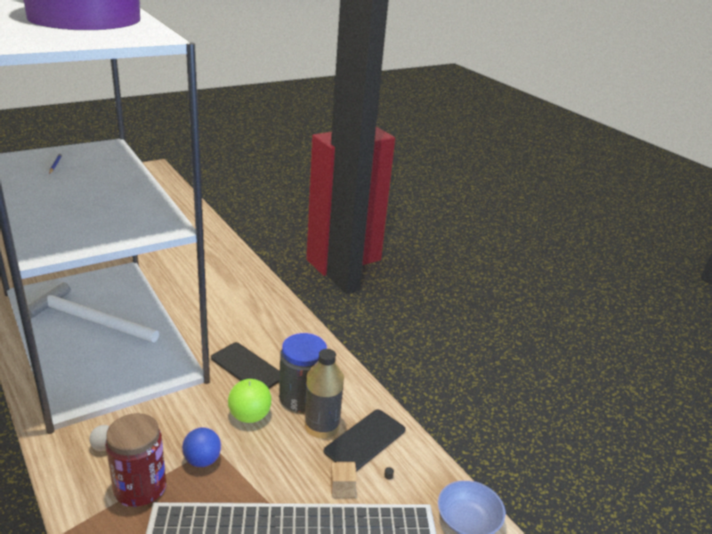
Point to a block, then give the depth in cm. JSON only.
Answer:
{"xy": [343, 480], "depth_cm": 106.4}

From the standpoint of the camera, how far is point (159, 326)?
1.400 m

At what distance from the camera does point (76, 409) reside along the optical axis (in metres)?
1.179

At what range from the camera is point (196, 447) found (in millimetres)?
1075

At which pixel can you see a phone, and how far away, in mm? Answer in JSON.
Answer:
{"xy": [246, 365], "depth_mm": 1325}

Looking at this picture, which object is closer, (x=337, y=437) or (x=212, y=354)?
(x=337, y=437)

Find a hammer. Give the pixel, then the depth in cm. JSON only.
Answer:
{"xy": [88, 313], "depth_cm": 138.1}

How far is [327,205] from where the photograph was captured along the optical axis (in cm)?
296.6

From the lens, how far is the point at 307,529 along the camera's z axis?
3.305ft

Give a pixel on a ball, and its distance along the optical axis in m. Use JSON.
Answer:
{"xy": [99, 438], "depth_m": 1.098}

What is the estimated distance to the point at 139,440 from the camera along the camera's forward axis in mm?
982

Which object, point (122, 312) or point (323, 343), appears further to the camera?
point (122, 312)

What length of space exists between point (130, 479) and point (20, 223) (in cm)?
45.6

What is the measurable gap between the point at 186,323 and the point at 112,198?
0.348 m

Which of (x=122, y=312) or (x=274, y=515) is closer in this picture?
(x=274, y=515)

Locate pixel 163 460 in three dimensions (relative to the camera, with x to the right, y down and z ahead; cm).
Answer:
(-29.9, 30.0, 103.4)

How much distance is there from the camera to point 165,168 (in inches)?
82.77

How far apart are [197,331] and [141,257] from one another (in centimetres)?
34.0

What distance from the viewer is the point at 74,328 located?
53.94 inches

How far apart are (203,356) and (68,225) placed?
0.334 m

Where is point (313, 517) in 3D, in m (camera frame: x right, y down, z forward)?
(-0.065, 0.385, 1.024)
